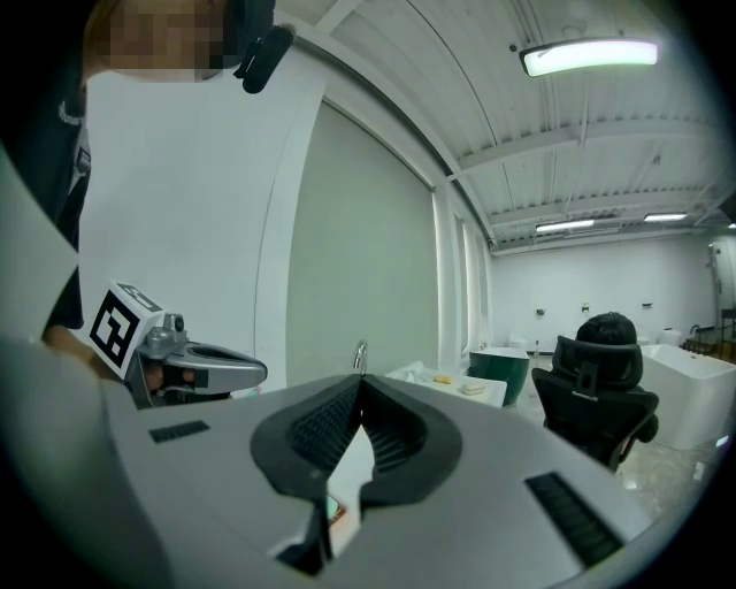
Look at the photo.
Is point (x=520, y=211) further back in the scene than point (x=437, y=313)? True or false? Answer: True
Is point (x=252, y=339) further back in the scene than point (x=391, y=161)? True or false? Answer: False
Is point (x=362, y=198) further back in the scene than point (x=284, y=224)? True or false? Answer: True
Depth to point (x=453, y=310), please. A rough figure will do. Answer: Around 1.6 metres
